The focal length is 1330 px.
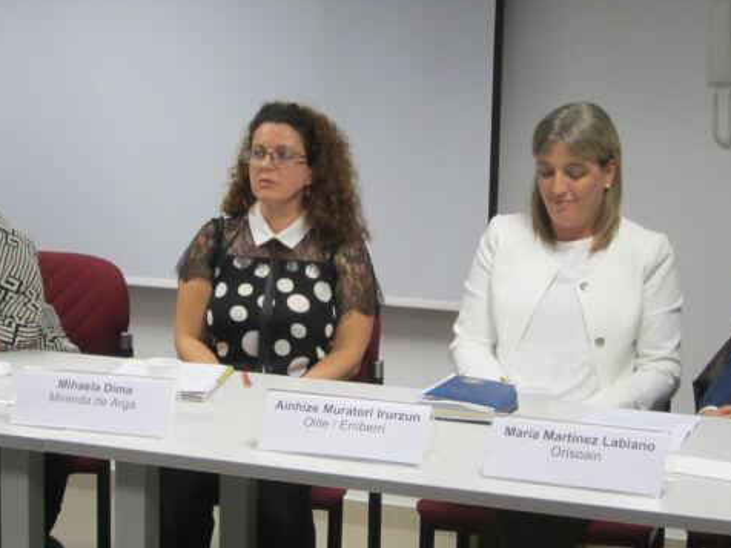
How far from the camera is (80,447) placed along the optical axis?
209 centimetres

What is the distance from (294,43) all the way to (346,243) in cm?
106

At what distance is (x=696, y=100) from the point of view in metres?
3.53

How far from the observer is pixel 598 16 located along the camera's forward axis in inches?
141

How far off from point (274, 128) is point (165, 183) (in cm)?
114

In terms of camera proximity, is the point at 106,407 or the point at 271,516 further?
the point at 271,516

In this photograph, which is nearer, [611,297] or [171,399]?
[171,399]

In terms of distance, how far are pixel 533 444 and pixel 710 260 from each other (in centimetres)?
180

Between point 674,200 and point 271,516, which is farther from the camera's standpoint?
point 674,200

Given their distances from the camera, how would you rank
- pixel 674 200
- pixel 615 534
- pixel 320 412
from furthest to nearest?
1. pixel 674 200
2. pixel 615 534
3. pixel 320 412

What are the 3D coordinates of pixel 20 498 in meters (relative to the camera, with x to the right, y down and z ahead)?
(-0.58, 0.38, 2.22)

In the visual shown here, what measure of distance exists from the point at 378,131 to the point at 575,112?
1060 mm

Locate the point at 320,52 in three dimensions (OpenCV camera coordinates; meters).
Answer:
(-0.13, -0.62, 3.77)

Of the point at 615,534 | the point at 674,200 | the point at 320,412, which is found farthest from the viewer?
the point at 674,200

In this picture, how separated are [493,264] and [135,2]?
5.37 ft

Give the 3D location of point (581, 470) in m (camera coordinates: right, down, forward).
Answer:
(0.31, 0.28, 1.88)

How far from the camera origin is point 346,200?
296 centimetres

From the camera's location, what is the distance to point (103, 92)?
400cm

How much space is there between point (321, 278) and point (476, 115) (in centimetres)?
95

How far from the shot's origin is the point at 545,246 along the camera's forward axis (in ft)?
9.23

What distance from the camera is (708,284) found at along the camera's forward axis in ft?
11.7

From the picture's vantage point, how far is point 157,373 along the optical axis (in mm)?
2473

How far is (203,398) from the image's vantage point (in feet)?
7.83
